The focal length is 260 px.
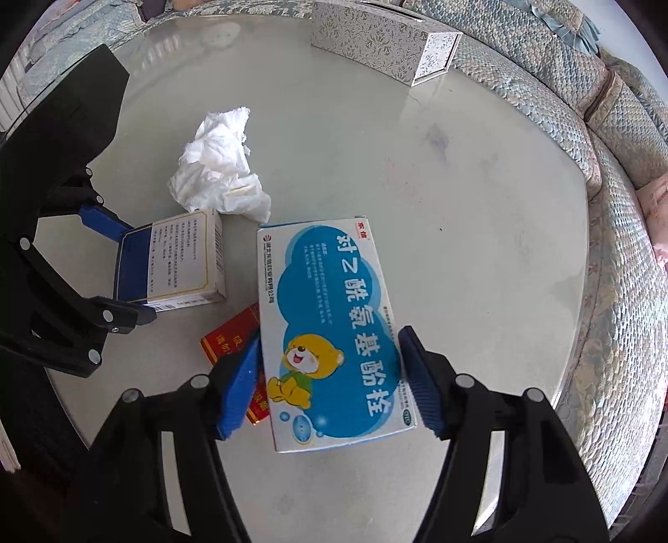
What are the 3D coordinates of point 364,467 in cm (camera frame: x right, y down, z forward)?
(1.8, 12.4, 12.5)

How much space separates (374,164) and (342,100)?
0.099 m

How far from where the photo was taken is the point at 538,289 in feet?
0.571

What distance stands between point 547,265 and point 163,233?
32.1 centimetres

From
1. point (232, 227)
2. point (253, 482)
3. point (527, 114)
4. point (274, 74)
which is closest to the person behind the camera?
point (253, 482)

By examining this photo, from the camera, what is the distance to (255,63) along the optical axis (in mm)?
256

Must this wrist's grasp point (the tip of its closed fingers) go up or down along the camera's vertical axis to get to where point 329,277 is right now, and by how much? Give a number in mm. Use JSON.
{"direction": "up", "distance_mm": 33}

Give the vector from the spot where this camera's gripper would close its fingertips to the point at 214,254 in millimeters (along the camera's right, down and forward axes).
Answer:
(-73, -45, 13)

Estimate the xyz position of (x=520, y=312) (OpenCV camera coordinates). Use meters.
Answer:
(0.150, 0.035, 0.166)

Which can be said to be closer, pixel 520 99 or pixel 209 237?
pixel 209 237

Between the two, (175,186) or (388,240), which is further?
(388,240)

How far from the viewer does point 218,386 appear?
0.069m

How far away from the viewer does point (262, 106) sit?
21.9 cm

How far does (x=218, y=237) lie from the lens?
154mm

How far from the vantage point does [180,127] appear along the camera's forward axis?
206mm

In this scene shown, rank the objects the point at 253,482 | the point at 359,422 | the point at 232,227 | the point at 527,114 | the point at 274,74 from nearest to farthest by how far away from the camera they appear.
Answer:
the point at 359,422 → the point at 253,482 → the point at 232,227 → the point at 274,74 → the point at 527,114

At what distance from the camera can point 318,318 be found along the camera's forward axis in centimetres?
10.4

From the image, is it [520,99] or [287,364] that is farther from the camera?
[520,99]

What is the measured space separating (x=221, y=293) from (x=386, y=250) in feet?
0.364

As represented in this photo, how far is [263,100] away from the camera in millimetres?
224

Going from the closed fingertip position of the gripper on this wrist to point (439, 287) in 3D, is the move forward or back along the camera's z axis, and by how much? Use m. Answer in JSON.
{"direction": "forward", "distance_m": 0.039}

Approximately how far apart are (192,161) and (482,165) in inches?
10.21

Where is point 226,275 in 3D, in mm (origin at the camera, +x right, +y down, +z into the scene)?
(-71, 5, 159)

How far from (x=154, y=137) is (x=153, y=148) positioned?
0.071 ft

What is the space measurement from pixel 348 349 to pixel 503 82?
0.762 metres

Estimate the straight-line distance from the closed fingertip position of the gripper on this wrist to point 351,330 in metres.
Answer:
0.029

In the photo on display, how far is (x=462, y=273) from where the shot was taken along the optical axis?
173mm
